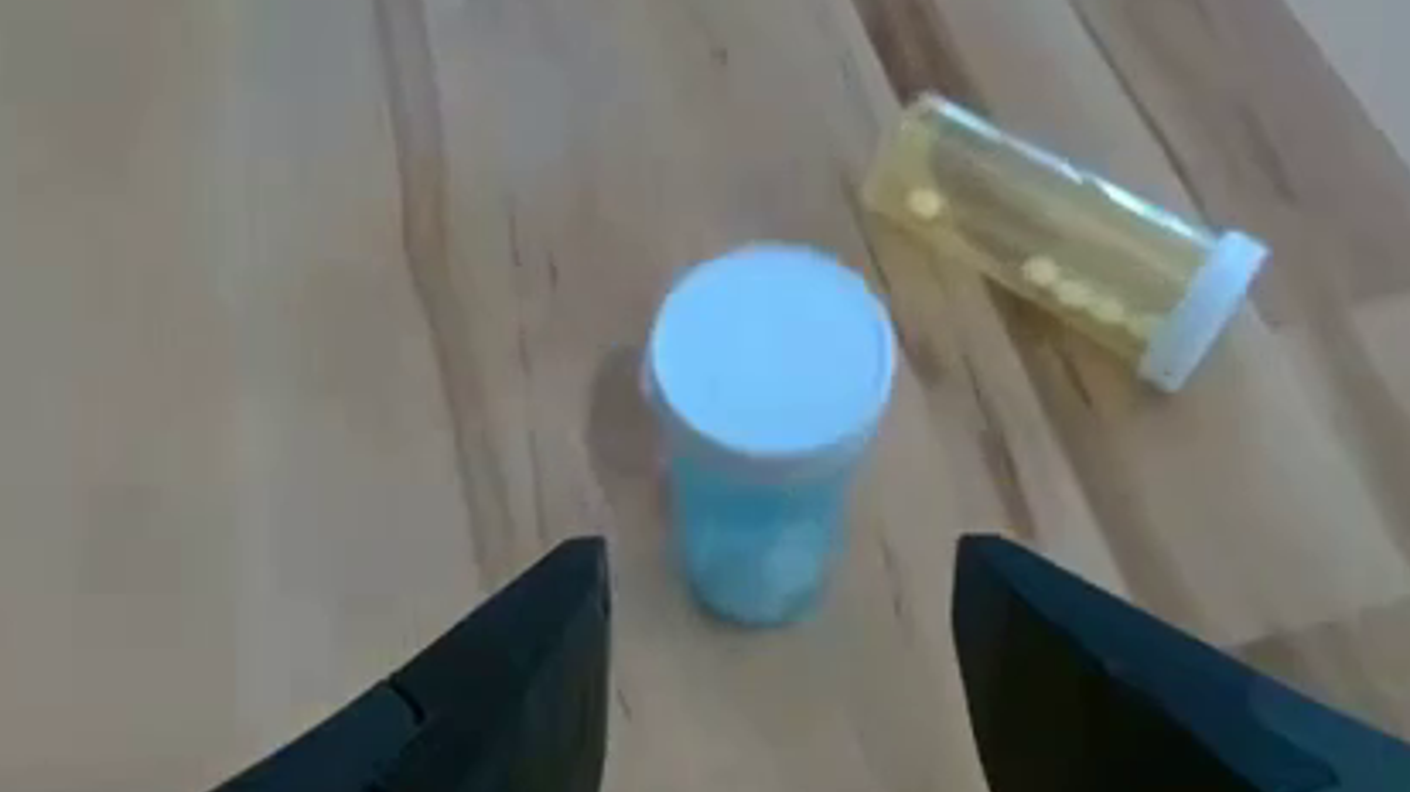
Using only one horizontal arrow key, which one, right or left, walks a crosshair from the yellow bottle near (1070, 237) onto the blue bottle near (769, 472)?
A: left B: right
A
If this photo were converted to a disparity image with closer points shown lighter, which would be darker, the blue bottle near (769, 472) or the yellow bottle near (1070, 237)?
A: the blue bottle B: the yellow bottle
B
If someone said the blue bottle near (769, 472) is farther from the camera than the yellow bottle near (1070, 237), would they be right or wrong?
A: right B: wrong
B
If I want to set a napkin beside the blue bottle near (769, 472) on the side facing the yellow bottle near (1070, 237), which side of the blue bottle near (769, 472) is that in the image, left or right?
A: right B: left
A
